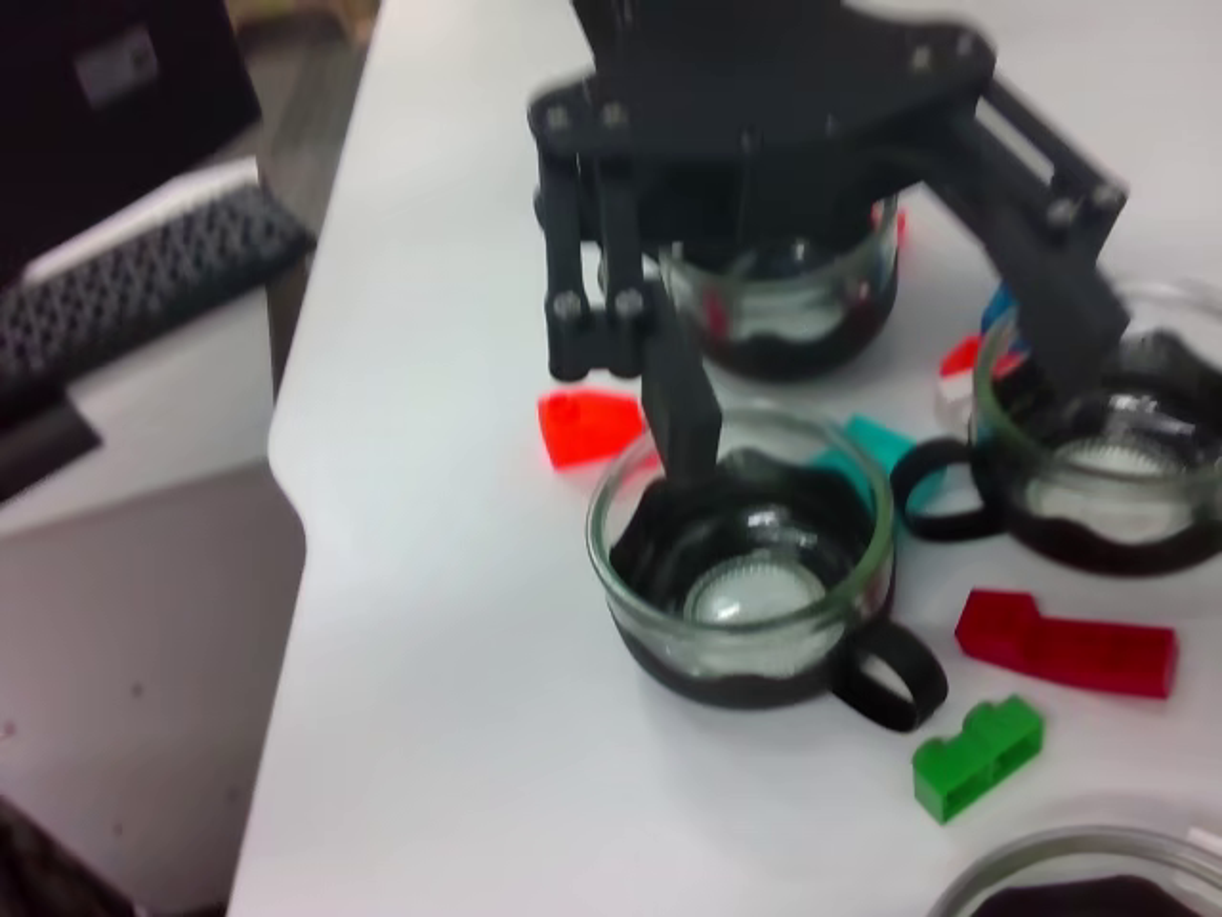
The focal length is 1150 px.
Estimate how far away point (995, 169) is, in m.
0.239
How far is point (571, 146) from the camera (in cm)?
23.5
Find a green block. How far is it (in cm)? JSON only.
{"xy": [957, 768], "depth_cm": 26.8}
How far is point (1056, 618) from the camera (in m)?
0.296
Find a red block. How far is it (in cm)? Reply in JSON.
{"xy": [1003, 631], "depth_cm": 29.1}
